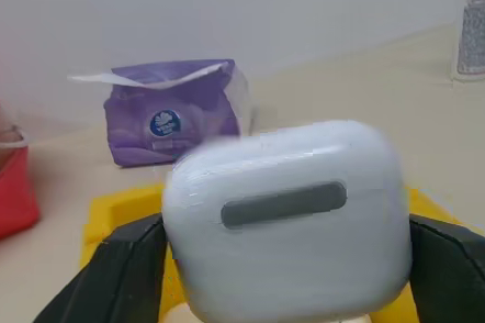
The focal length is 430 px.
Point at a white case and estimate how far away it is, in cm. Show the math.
Position in the image: (288, 220)
Edges: (174, 250), (406, 207)
Apparent size = √((406 - 174)² + (250 - 207)²) = 236 px
Real size ≈ 4.9 cm
Distance from the camera = focal length · real size / apparent size = 430 · 4.9 / 236 = 8.9 cm
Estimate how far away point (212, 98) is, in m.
0.364
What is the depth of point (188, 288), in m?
0.095
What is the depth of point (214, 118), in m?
0.373
